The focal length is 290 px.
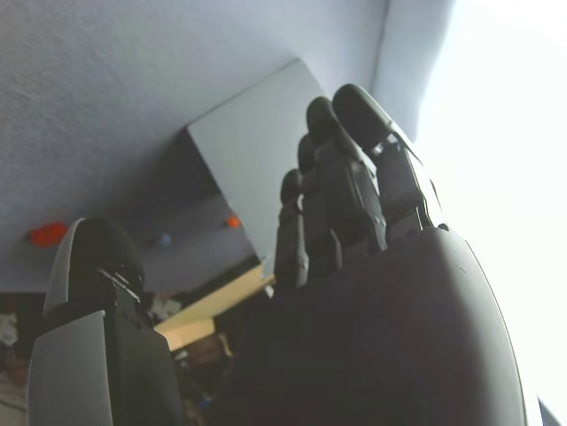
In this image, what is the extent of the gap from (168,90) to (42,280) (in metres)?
0.361

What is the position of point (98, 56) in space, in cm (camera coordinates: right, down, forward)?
(-14.5, -12.1, 20.3)

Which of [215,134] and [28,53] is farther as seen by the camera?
[215,134]

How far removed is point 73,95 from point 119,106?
0.110 ft

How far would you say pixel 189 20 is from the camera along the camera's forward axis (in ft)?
0.706

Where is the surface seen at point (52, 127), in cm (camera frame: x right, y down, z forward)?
(-20.2, -8.0, 23.0)

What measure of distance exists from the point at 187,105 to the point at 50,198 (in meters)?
0.171

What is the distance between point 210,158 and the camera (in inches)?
11.50

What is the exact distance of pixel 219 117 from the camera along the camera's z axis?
30.1 centimetres

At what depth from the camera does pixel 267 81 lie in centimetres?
30.3

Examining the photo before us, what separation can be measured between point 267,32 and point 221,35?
0.143ft

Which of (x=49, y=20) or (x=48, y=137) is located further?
(x=48, y=137)

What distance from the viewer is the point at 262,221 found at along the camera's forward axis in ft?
0.887

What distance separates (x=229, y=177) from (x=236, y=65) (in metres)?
0.103

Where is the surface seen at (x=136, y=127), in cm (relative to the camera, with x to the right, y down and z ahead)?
(-15.7, -9.3, 27.4)

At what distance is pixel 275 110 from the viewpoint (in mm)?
296

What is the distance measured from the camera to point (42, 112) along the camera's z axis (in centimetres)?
21.5

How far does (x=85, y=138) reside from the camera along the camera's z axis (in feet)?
0.837

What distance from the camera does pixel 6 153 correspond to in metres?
0.227

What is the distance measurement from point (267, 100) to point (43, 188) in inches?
9.27
